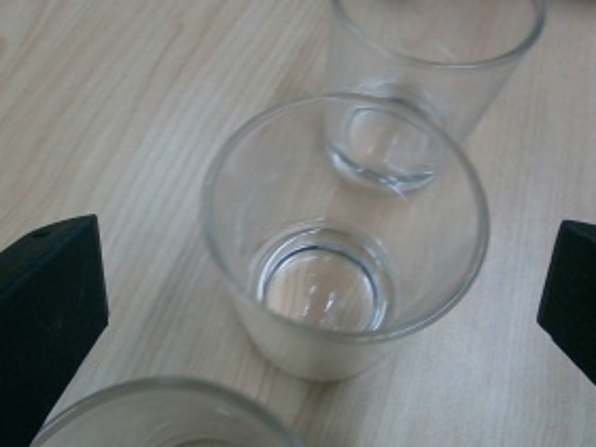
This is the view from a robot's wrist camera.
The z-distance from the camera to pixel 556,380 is 183 millimetres.
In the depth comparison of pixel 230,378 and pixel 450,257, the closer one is pixel 450,257.
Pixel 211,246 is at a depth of 110 millimetres.
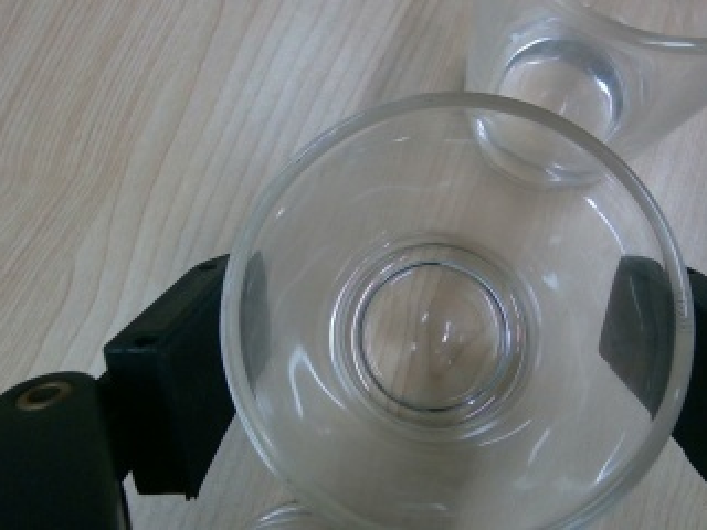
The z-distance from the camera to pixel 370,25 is 180 millimetres.
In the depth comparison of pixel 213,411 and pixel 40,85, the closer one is pixel 213,411.
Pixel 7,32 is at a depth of 196 millimetres.
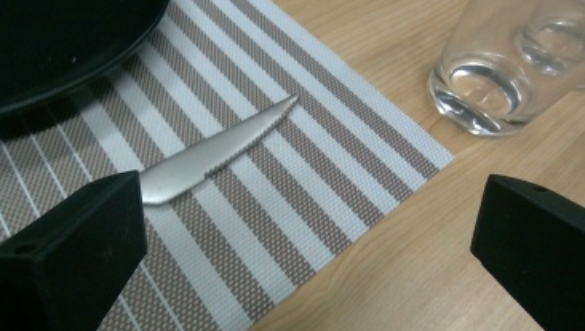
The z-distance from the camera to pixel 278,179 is 174 millimetres.
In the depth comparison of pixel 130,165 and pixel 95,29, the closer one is pixel 130,165.
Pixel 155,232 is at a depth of 151 millimetres.
